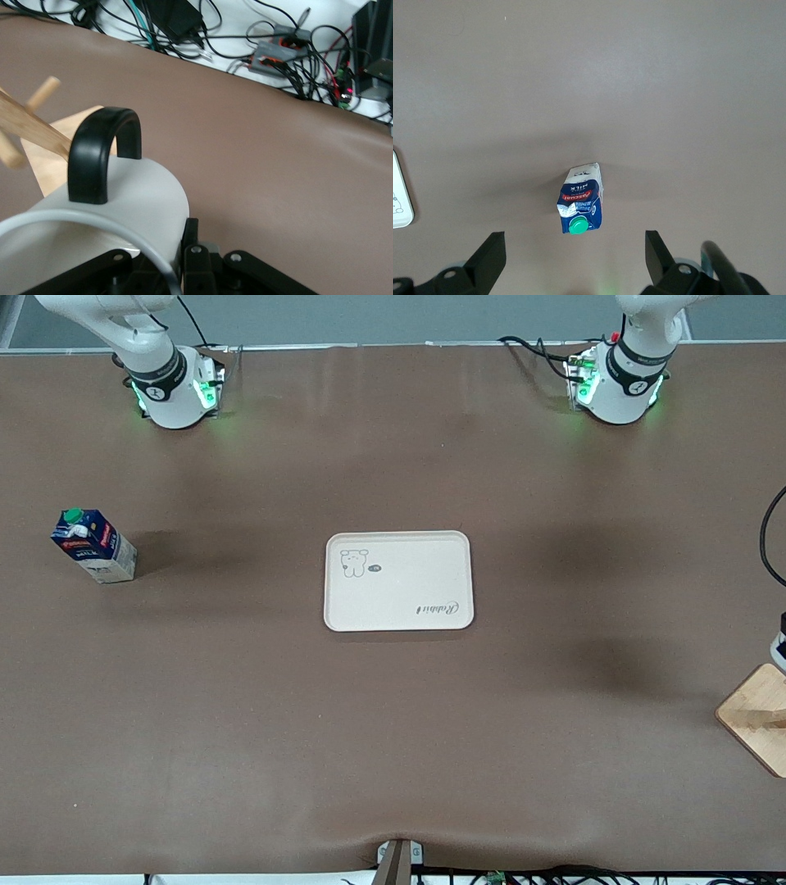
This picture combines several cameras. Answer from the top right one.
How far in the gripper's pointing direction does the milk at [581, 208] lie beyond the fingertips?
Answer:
0.240 metres
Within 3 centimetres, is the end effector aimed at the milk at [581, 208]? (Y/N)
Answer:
N
